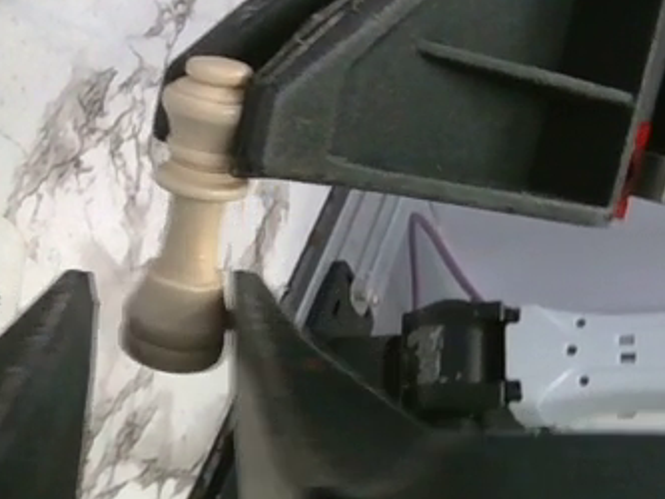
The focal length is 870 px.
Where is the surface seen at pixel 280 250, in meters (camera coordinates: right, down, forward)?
(-0.038, 0.000, 0.616)

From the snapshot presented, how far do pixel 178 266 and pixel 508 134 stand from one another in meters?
0.068

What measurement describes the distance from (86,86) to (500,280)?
0.591 m

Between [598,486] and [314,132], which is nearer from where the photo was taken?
[598,486]

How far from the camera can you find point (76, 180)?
0.430m

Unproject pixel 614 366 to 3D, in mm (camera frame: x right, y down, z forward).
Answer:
(155, 64, 521)

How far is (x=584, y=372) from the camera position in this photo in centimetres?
52.6

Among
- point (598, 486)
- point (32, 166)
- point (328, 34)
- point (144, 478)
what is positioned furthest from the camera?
point (144, 478)

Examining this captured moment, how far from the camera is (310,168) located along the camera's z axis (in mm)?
128

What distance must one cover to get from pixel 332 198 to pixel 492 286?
303 mm

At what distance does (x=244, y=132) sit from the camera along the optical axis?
12.3cm

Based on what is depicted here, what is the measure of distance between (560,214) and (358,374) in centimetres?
44.9

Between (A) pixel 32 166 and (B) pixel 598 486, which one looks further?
(A) pixel 32 166

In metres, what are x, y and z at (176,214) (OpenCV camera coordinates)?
(-0.024, -0.005, 0.131)

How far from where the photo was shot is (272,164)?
123 mm

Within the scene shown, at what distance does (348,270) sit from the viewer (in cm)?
69.3

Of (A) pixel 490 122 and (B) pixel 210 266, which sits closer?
(B) pixel 210 266

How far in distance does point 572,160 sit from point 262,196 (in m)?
0.441

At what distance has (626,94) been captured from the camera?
0.530ft

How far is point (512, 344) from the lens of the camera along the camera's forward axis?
548 millimetres

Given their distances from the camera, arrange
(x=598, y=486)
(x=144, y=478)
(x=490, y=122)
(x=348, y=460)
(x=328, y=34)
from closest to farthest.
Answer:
(x=598, y=486) → (x=348, y=460) → (x=328, y=34) → (x=490, y=122) → (x=144, y=478)

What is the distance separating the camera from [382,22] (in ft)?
0.431

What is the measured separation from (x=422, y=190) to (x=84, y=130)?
33.3 centimetres
